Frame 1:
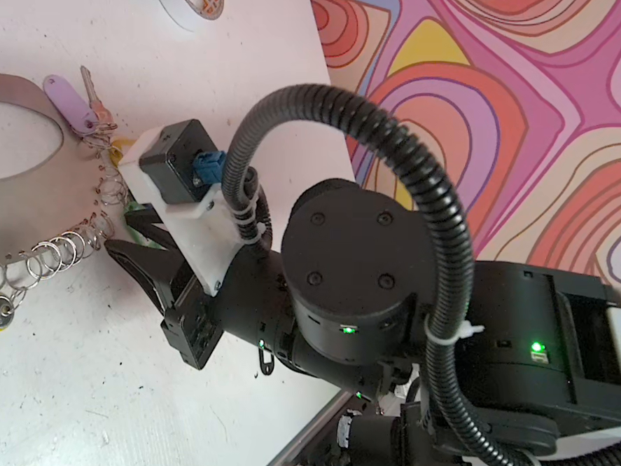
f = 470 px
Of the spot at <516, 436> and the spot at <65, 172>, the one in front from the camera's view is the spot at <516, 436>.
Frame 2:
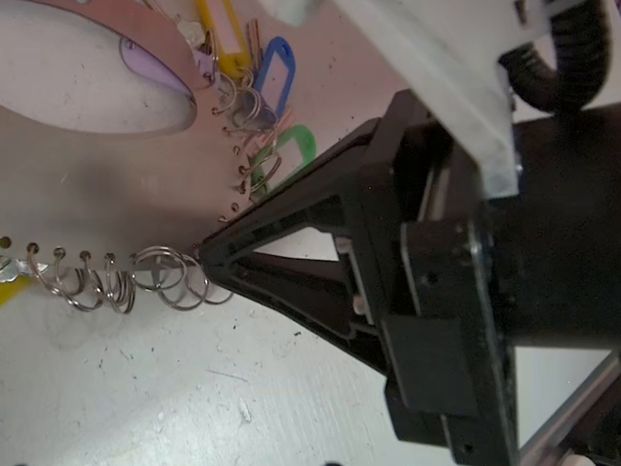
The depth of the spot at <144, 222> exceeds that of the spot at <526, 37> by 5.9 centimeters.
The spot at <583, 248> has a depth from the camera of 12.3 centimeters.
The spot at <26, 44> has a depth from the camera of 16.6 centimeters.
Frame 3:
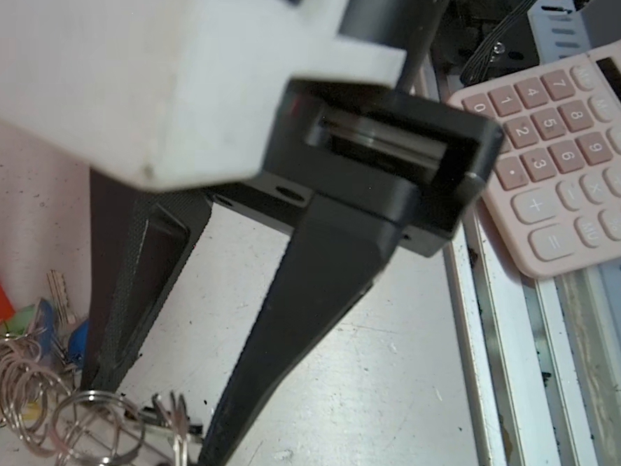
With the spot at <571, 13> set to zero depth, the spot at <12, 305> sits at -18.8 centimeters.
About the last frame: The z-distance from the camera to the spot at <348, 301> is 11.0 centimeters.
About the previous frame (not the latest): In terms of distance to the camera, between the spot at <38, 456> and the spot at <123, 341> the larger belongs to the spot at <123, 341>.
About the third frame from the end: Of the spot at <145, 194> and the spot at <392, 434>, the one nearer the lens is the spot at <145, 194>.
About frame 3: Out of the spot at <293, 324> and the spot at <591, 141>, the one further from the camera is the spot at <591, 141>.
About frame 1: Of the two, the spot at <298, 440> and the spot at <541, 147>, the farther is the spot at <541, 147>.
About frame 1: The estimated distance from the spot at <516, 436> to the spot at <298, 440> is 31.5 centimeters.
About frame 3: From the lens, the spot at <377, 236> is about 10.7 centimeters away.
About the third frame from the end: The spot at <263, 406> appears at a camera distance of 47.1 centimeters.
